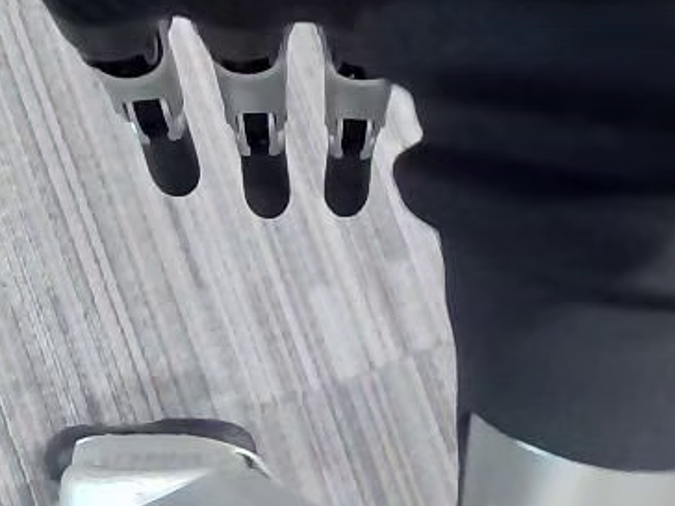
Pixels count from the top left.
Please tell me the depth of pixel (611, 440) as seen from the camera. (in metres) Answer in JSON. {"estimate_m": 0.064}
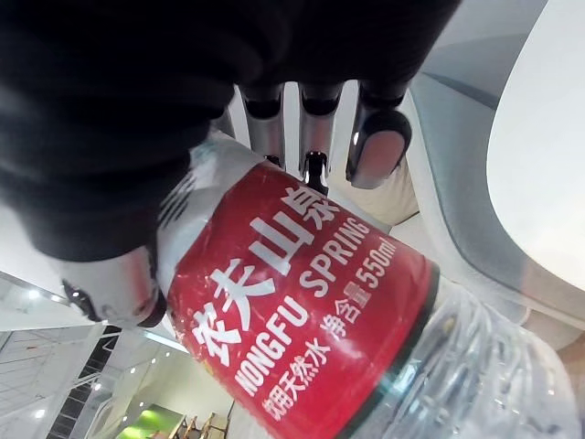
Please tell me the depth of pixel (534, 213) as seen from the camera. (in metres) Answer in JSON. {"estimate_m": 0.267}
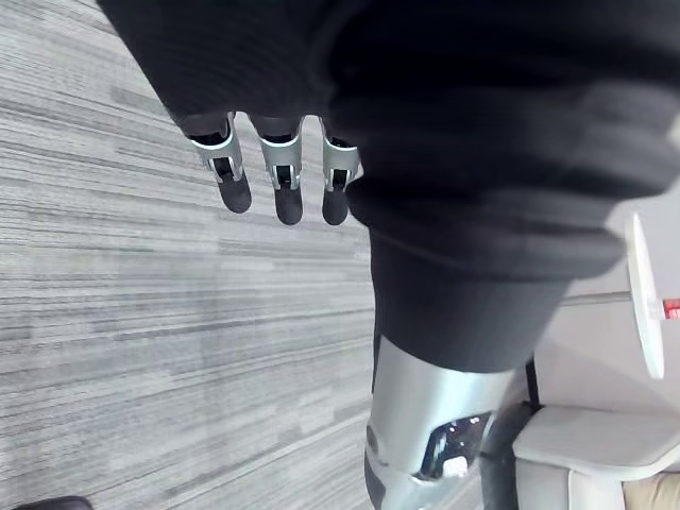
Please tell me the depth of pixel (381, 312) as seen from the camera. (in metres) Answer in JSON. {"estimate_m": 0.082}
